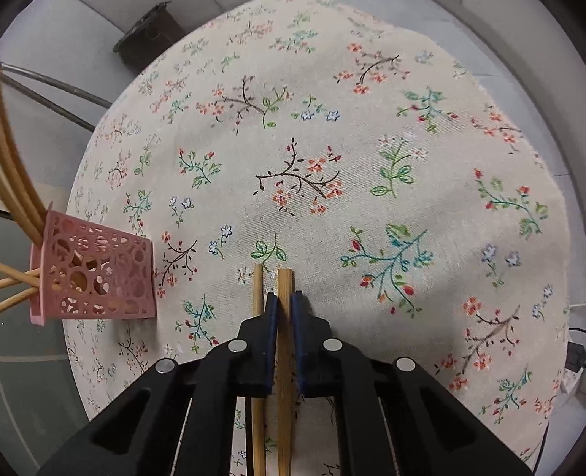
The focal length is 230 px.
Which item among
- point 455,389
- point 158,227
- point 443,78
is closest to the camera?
point 455,389

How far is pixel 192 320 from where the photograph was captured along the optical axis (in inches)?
5.85

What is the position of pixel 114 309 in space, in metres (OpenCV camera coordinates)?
(-0.127, 0.050, 0.126)

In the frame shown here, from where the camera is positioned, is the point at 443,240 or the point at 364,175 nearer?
the point at 443,240

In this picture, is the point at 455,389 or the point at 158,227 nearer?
the point at 455,389

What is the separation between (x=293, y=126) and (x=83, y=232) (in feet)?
0.540

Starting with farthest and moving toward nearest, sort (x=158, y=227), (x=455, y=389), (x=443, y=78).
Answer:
(x=158, y=227) > (x=443, y=78) > (x=455, y=389)

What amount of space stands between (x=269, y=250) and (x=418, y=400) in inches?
4.34

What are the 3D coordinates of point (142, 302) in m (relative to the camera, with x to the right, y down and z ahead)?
(-0.119, 0.051, 0.153)

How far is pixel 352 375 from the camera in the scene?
6.3 centimetres

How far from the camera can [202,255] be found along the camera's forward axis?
0.156m

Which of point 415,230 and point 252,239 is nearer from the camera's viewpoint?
point 415,230

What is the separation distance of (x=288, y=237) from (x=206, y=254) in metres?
0.061

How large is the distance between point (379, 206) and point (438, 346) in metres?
0.083

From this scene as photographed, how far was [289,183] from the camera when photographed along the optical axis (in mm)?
142

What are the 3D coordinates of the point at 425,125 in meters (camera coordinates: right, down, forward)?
(0.084, -0.071, 0.119)

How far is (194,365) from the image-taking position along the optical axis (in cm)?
7.0

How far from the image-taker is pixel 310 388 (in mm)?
65

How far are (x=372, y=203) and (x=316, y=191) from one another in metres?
0.033

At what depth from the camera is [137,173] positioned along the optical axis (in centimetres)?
19.5

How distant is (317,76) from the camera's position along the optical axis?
147mm

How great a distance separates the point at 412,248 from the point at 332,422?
110 mm

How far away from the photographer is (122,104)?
0.251m
